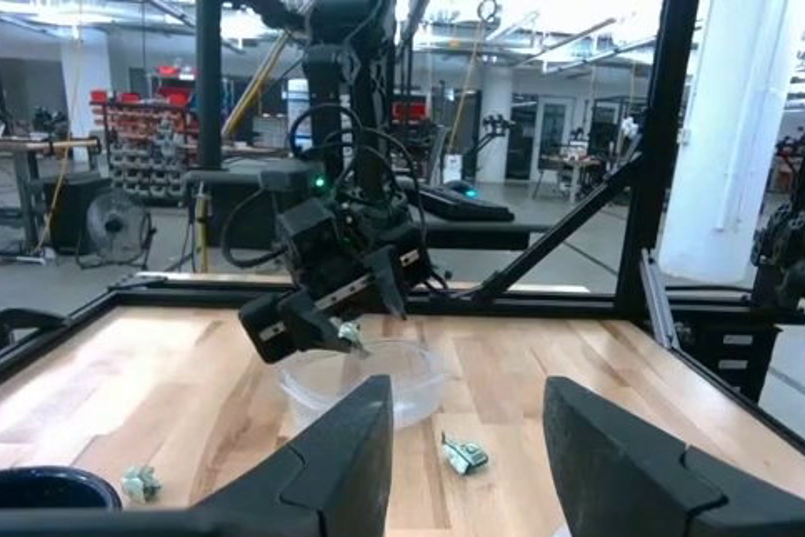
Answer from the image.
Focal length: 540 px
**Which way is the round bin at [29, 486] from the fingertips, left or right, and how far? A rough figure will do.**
Left: 21 centimeters.

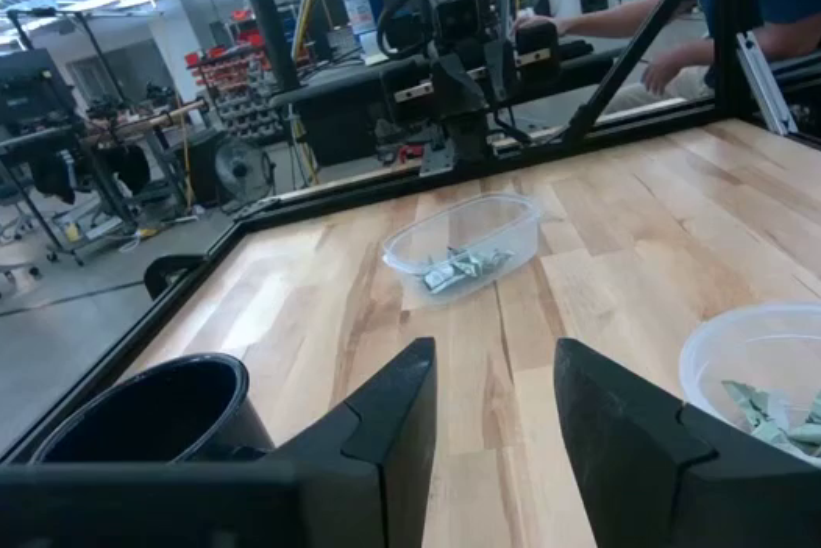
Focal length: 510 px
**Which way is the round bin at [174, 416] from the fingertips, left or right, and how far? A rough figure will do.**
Left: 16 centimeters.

